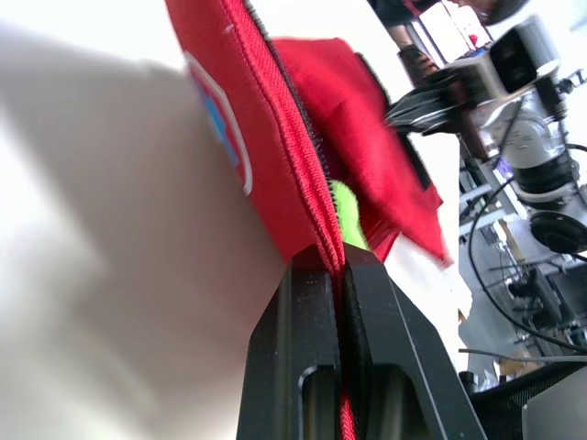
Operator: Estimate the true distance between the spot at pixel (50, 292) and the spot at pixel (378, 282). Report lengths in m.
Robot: Roughly 0.101 metres
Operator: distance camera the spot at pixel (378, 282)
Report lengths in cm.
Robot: Roughly 7.0 centimetres
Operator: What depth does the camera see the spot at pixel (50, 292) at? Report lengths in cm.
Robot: Roughly 11.0 centimetres
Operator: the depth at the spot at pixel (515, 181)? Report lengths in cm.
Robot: Roughly 39.2 centimetres
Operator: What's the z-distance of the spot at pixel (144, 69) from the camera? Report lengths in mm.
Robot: Roughly 179 millimetres
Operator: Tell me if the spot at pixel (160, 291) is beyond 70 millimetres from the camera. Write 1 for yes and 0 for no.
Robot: 1
